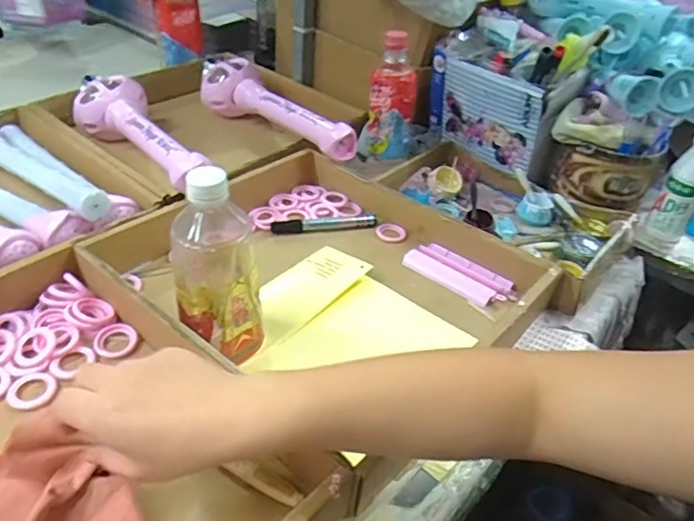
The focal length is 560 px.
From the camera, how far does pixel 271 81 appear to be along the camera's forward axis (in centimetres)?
94.4

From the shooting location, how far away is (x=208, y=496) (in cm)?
41.2

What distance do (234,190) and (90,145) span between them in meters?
0.190

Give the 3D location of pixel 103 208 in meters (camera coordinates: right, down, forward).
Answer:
(-0.261, -0.055, 0.599)

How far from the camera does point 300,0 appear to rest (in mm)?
874

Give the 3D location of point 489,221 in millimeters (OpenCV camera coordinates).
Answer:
(181, -49, 711)

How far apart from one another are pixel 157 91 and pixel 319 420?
0.757 meters

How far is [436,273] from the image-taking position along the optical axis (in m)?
0.652

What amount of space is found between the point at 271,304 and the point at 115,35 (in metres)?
0.898

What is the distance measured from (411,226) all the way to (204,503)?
1.380ft

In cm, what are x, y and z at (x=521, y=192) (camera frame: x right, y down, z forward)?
(25.0, -9.7, 79.8)

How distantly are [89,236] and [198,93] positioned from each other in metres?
0.422

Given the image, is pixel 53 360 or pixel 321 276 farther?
pixel 321 276

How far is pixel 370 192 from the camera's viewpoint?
2.387 feet

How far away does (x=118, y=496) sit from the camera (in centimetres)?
38.7

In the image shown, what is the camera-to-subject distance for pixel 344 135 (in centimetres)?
73.3

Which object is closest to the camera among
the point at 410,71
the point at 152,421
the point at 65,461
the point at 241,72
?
the point at 152,421

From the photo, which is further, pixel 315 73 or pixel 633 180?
pixel 315 73

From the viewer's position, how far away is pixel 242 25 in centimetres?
115.2

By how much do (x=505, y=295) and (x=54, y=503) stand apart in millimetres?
462

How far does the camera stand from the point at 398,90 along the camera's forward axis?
723mm

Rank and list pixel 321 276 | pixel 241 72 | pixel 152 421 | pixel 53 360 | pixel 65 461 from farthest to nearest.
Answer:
pixel 241 72, pixel 321 276, pixel 53 360, pixel 65 461, pixel 152 421

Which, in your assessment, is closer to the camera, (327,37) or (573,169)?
(573,169)
